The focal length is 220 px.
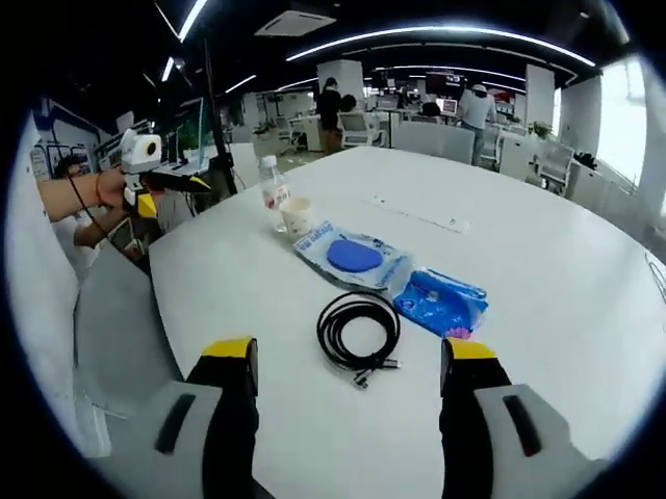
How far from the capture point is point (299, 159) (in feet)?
12.49

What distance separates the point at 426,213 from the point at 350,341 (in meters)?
0.38

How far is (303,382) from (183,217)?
1934mm

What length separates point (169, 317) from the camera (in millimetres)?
301

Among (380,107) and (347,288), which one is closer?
(347,288)

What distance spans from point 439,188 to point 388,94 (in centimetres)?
323.4

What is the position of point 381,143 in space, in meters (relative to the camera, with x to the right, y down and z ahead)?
(0.548, -1.486, 3.042)

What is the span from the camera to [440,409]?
0.588ft

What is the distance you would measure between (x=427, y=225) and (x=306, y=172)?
0.58 meters

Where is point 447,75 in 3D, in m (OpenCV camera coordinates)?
(1.505, -2.448, 2.240)

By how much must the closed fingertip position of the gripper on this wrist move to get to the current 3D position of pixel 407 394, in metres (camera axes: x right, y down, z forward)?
(0.061, 0.122, 0.075)

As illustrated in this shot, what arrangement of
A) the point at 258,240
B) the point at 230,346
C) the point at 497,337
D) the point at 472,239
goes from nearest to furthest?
1. the point at 230,346
2. the point at 497,337
3. the point at 472,239
4. the point at 258,240

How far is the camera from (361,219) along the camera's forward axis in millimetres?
521

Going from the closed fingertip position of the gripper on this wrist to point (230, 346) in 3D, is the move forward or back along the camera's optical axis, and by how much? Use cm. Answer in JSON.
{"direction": "back", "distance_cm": 4.0}

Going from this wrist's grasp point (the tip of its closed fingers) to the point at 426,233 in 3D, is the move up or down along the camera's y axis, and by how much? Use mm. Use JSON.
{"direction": "up", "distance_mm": 75}

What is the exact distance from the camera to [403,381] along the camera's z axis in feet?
0.72

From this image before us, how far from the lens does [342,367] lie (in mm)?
242

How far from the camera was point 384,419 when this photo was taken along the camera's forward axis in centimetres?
18.1

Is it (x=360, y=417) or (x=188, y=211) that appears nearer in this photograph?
(x=360, y=417)

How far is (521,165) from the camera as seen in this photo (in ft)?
6.78

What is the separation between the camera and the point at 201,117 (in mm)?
509

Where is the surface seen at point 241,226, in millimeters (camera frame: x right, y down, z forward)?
(-280, -45, 550)

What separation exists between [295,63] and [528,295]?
6.00m

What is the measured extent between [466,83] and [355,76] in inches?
130.14

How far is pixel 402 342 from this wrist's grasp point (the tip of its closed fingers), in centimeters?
17.0

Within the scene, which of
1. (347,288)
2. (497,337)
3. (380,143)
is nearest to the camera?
(497,337)

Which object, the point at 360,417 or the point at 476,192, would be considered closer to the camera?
the point at 360,417
